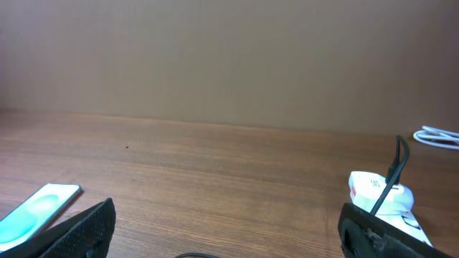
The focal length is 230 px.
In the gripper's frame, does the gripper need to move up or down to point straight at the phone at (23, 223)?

down

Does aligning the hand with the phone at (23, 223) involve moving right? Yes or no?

no

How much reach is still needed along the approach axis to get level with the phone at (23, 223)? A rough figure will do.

~17 cm

